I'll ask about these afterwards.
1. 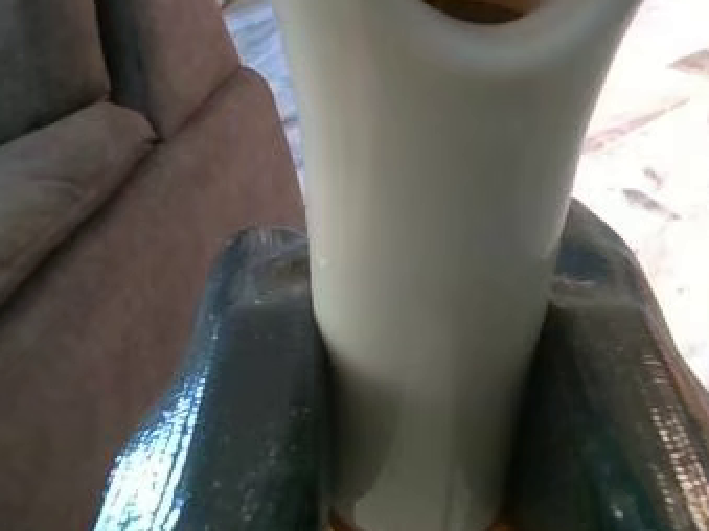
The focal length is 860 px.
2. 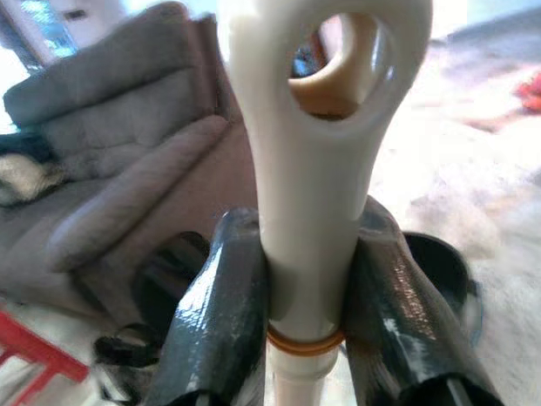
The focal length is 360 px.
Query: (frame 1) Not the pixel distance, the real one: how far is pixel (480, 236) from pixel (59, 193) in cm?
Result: Straight-line distance, pixel (480, 236) to pixel (59, 193): 82.4 cm.
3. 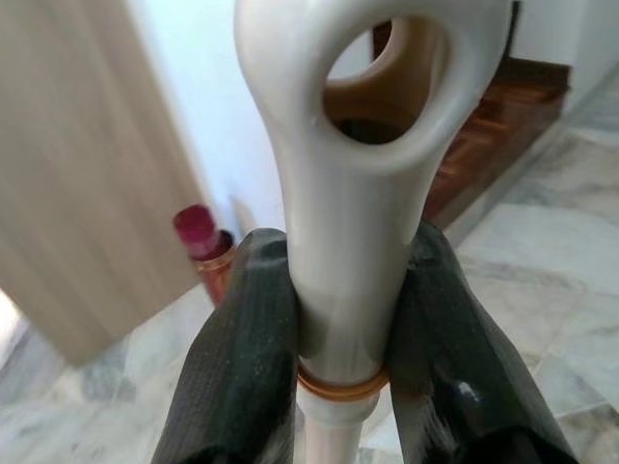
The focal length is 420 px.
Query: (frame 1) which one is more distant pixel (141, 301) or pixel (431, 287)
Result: As for pixel (141, 301) and pixel (431, 287), the farther away is pixel (141, 301).
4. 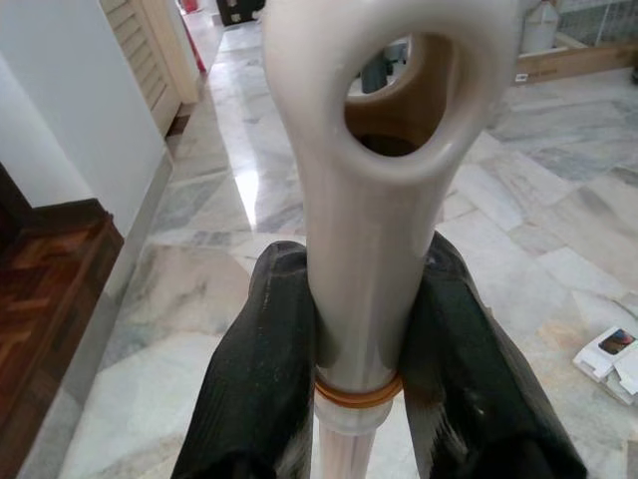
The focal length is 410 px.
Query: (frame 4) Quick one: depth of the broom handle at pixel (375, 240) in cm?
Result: From where the picture was taken, the broom handle at pixel (375, 240) is about 6.2 cm away.
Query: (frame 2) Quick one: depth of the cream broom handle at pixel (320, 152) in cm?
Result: Judging by eye, the cream broom handle at pixel (320, 152) is 5.8 cm from the camera.
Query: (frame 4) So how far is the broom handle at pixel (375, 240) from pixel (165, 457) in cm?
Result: From the broom handle at pixel (375, 240) to pixel (165, 457) it is 94.2 cm.
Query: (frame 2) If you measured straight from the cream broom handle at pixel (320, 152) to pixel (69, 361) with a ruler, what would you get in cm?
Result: The straight-line distance between the cream broom handle at pixel (320, 152) and pixel (69, 361) is 141.8 cm.
